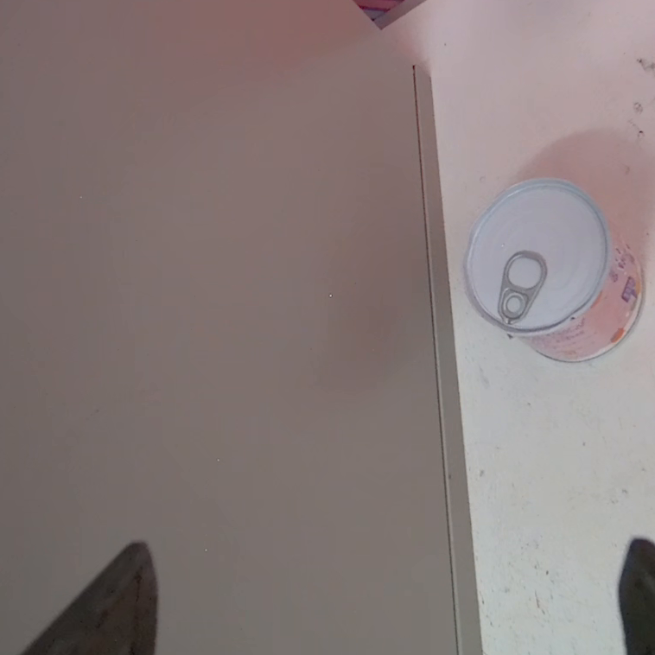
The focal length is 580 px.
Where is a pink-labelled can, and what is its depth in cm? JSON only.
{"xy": [552, 277], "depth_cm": 27.4}
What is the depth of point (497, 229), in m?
0.30
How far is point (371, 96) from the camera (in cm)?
37.5
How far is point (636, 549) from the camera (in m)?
0.09
